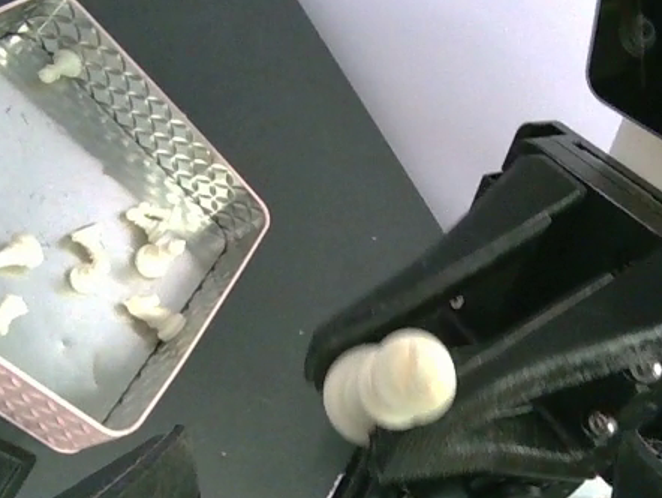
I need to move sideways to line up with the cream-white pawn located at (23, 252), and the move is 193 millimeters left.
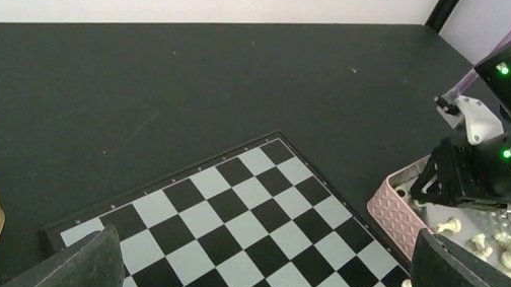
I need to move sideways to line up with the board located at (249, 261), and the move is 18 millimeters left.
